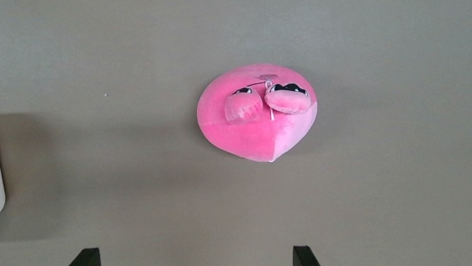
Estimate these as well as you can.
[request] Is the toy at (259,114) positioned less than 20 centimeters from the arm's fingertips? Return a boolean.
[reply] false
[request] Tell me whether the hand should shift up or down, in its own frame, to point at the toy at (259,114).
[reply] up
